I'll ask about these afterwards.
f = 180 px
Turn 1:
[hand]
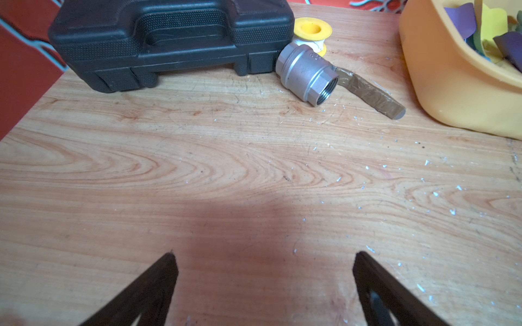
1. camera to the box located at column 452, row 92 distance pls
177 mm.
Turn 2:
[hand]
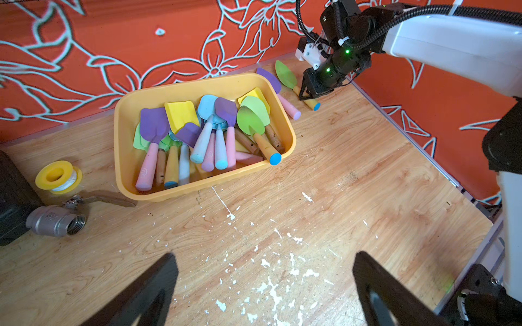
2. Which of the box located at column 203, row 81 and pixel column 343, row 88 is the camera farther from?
Pixel column 343, row 88.
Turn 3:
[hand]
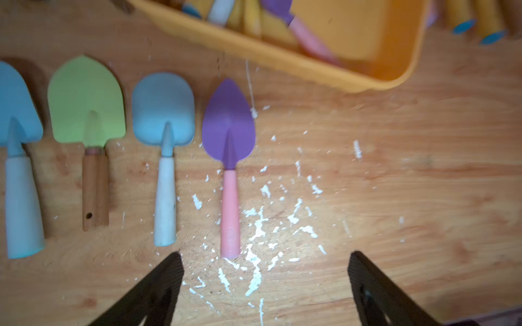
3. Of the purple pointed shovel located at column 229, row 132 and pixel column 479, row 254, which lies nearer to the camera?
The purple pointed shovel located at column 229, row 132.
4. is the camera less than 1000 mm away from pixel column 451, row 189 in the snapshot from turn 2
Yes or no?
Yes.
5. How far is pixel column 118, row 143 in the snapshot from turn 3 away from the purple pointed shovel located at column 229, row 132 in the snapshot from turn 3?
143 mm.
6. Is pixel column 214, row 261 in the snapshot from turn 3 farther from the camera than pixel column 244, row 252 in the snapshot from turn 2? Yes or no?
No.
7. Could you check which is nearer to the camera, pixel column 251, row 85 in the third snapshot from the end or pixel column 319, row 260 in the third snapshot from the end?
Pixel column 319, row 260 in the third snapshot from the end.
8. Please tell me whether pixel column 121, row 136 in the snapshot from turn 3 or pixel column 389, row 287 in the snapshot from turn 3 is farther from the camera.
Pixel column 121, row 136 in the snapshot from turn 3.
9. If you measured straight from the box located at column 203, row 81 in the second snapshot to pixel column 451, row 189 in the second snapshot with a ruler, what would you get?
691 mm.
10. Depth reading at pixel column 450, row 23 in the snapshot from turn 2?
250 mm.
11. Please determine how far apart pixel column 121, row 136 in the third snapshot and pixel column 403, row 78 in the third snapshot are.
361 mm.
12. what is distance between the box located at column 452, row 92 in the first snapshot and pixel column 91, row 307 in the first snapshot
340 mm.
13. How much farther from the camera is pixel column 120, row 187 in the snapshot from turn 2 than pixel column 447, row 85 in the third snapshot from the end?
133 mm.
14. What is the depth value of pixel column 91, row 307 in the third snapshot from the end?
122 mm.
